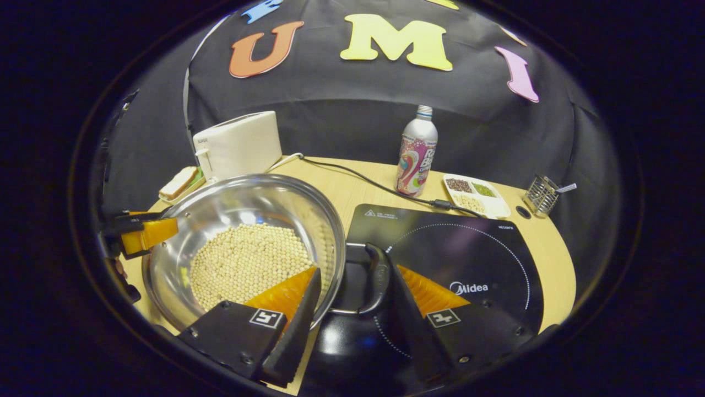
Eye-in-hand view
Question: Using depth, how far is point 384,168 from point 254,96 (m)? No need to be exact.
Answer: 0.55 m or so.

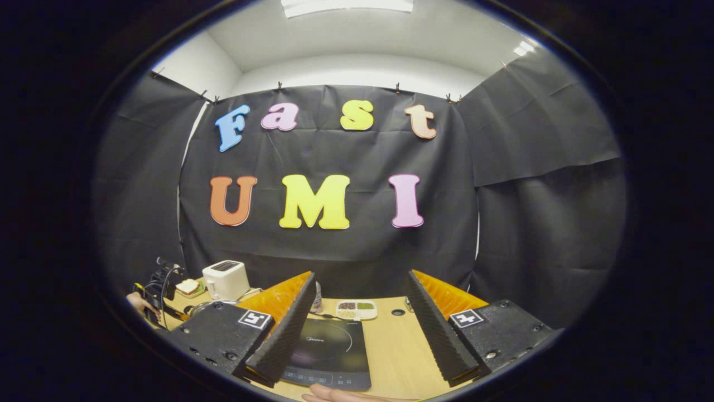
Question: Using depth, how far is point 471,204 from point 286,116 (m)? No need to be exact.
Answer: 1.28 m or so.

